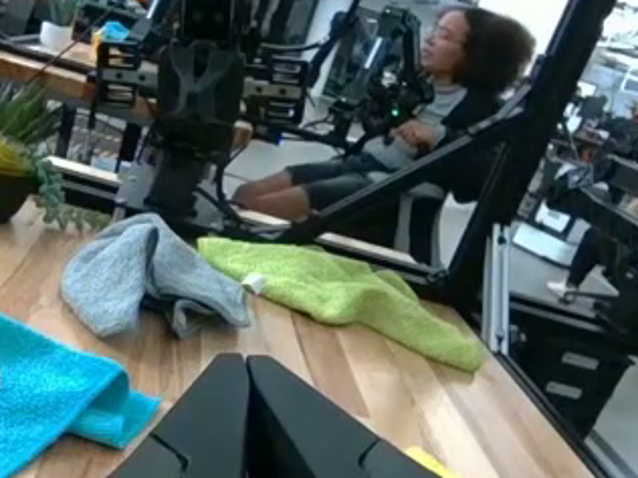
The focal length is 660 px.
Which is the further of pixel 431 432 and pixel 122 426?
pixel 431 432

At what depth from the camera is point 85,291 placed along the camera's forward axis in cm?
49.7

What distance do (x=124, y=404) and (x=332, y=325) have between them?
309 millimetres

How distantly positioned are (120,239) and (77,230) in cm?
15.8

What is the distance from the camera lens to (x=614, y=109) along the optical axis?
4.933m

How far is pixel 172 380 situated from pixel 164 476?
1.359ft

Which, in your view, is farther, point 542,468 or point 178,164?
point 178,164

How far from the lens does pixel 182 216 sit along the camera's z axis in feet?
2.492

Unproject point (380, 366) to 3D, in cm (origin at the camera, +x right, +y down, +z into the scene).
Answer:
(5.3, 11.7, 61.2)

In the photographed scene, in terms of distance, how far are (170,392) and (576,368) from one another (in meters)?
0.631

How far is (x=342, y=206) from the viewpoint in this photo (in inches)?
32.60

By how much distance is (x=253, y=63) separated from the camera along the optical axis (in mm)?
665

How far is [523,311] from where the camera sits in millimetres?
883

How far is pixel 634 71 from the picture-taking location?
4877 mm

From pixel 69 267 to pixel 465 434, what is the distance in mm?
354

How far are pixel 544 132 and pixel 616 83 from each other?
15.009ft

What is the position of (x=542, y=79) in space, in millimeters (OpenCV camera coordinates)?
(237, -173, 780)

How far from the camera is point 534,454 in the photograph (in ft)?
1.817

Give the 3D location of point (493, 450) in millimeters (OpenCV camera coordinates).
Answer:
(134, 167, 537)

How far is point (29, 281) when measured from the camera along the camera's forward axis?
525mm

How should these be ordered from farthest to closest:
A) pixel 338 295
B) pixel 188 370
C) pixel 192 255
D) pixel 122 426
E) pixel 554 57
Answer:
pixel 554 57 > pixel 338 295 > pixel 192 255 > pixel 188 370 > pixel 122 426

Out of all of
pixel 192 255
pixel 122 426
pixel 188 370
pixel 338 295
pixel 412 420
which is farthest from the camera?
pixel 338 295

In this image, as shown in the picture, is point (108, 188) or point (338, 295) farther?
point (108, 188)
